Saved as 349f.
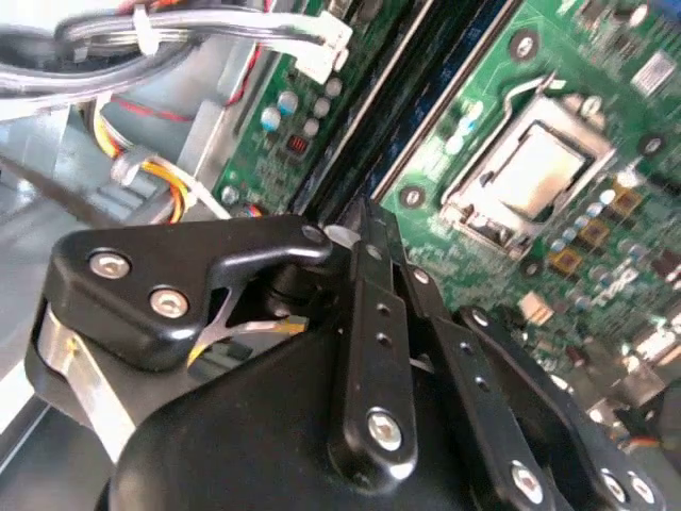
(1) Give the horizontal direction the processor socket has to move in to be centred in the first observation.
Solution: Left
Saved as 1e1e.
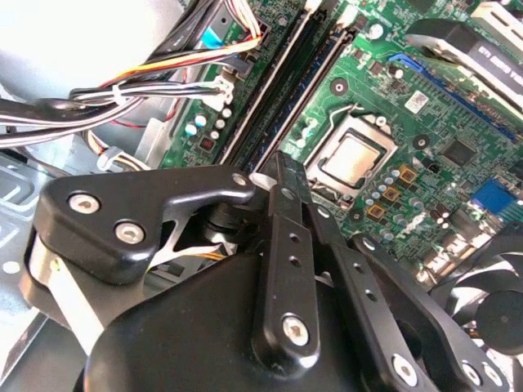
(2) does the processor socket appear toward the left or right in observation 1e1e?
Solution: Right
